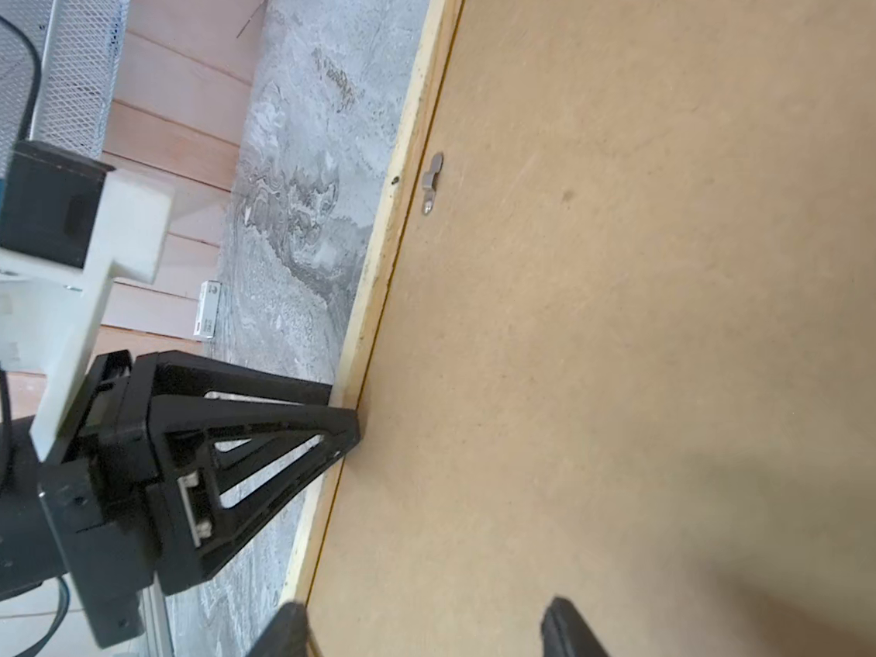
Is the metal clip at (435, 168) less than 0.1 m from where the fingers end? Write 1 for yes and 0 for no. 0
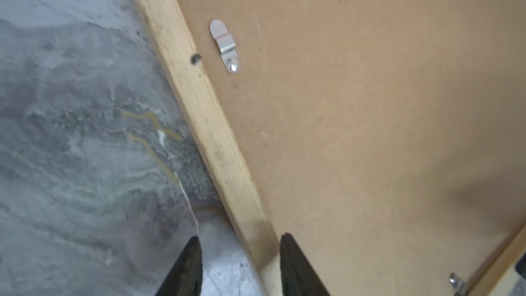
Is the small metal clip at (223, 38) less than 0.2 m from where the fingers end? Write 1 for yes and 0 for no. 1
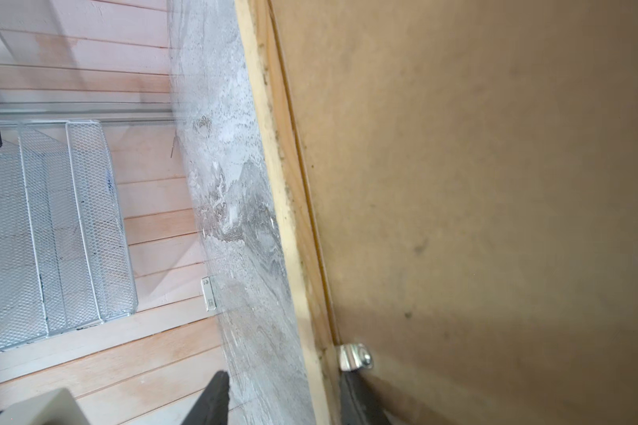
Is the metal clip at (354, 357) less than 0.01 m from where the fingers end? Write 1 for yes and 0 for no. 0
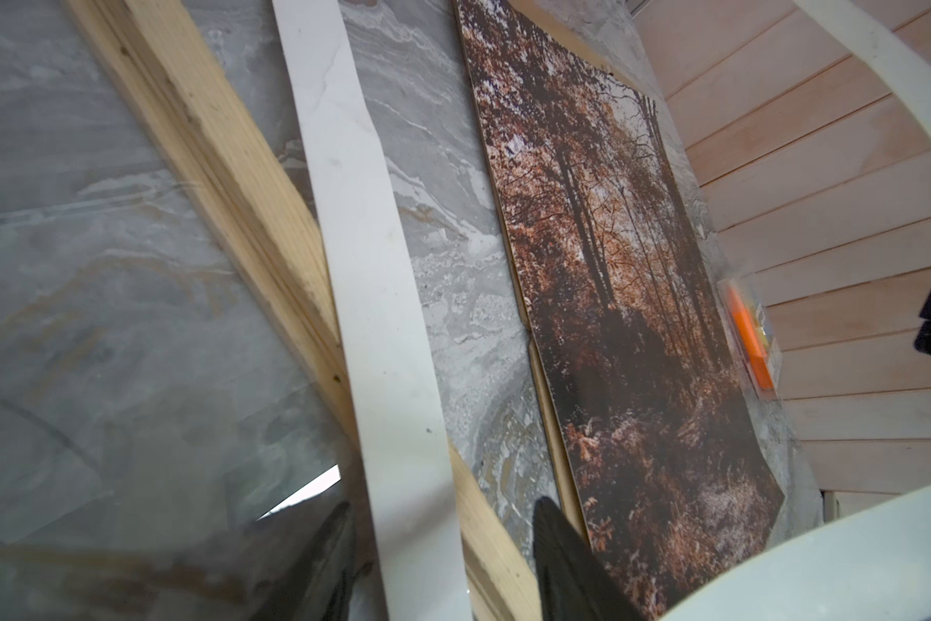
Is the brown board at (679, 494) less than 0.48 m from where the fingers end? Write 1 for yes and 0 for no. 1
